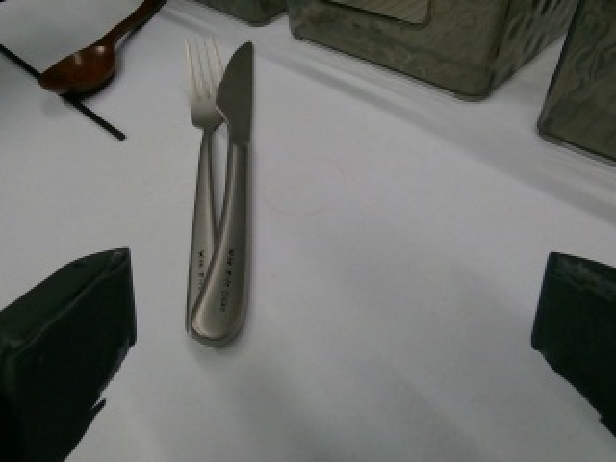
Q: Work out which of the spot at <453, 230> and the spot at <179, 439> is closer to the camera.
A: spot at <179, 439>
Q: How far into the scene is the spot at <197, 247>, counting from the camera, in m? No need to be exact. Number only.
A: 0.17
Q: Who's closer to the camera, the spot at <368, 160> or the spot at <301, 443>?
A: spot at <301, 443>
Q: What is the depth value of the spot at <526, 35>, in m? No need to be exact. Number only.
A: 0.22
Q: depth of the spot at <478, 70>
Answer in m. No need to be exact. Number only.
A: 0.21
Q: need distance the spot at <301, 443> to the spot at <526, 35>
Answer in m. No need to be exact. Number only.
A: 0.22
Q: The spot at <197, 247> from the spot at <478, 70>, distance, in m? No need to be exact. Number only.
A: 0.16
